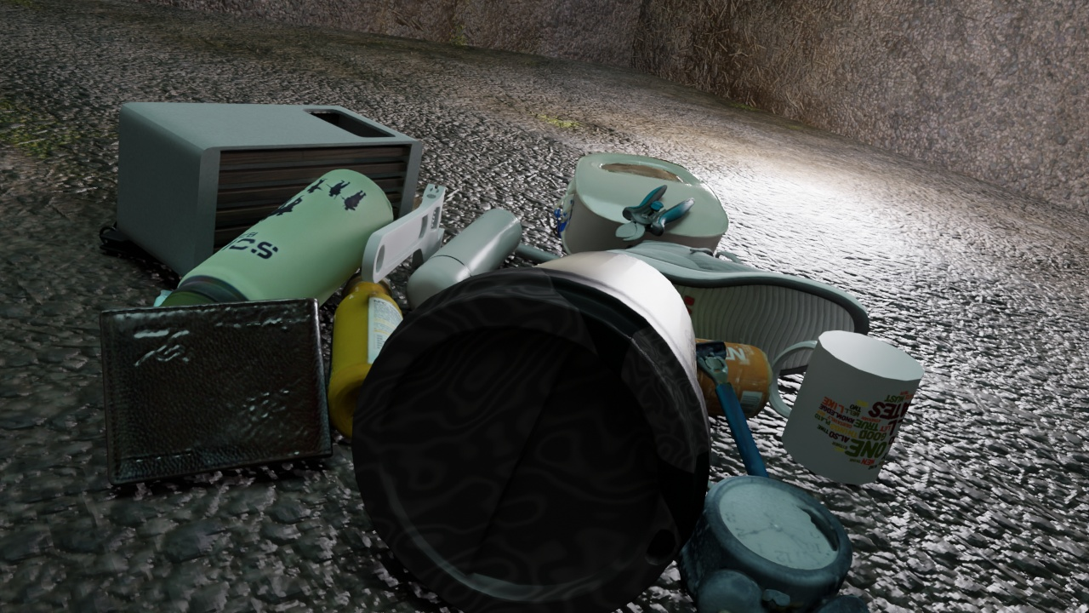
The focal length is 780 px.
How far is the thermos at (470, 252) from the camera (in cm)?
75.9
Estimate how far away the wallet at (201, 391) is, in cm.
44.8
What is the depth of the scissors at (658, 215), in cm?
83.3
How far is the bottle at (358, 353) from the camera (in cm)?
56.6
